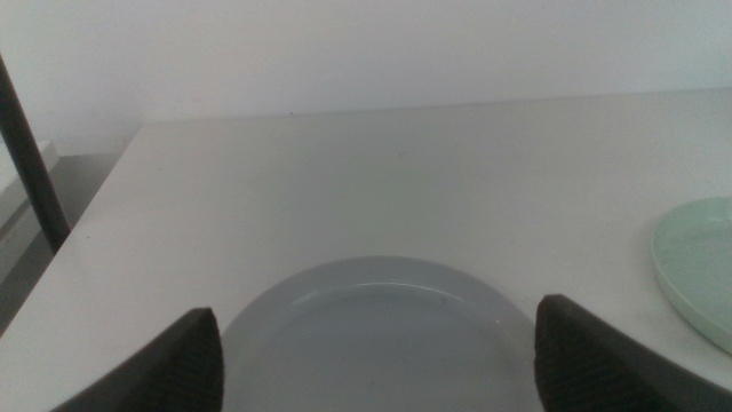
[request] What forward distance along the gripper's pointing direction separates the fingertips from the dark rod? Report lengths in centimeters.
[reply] 28.3 cm more.
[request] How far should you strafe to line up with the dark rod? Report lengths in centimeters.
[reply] Just about 26.3 cm to the left.
